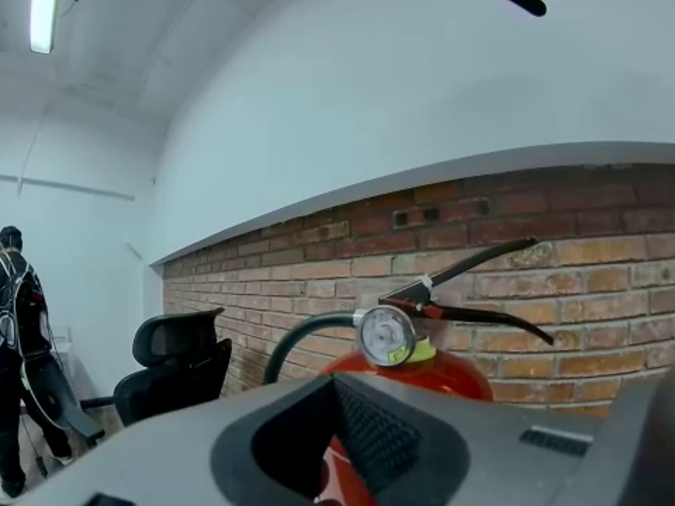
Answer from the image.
| width across the gauge | 36 mm |
| the gauge z-depth | 125 mm |
